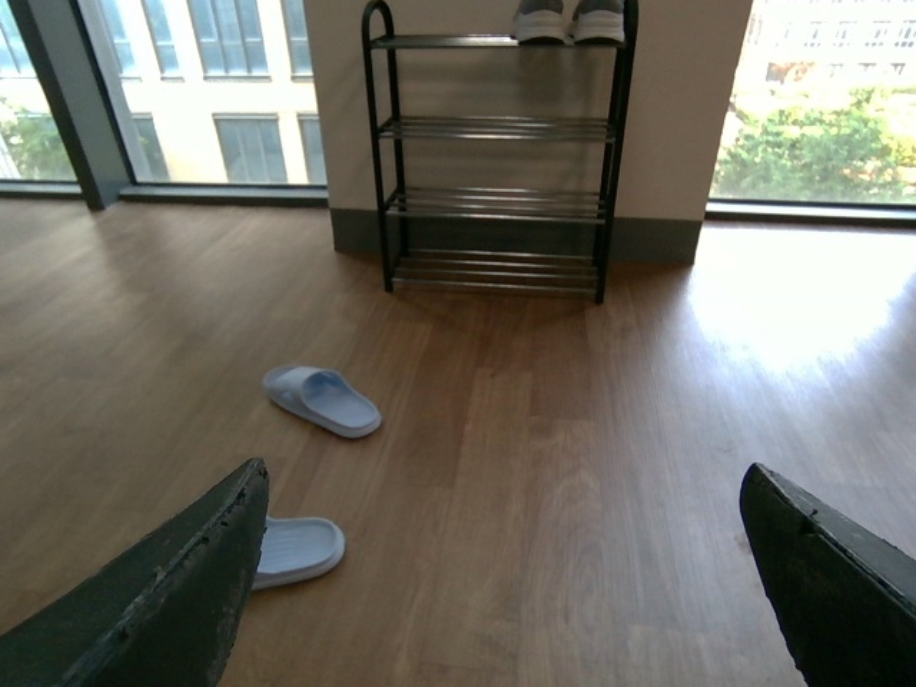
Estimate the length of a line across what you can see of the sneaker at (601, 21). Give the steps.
Actual span ≈ 9.0 cm
Edges: (573, 21), (623, 21)
Span in the image = 623 - 573 = 50 px
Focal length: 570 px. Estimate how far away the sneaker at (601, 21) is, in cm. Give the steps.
Depth = focal length * actual span / span in the image = 570 * 9.0 / 50 = 102.6 cm
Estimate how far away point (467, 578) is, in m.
0.694
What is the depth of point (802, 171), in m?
1.596
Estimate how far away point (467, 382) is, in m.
1.028
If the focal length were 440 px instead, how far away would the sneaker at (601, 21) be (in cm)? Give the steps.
Depth = focal length * actual span / span in the image = 440 * 9.0 / 50 = 79.2 cm
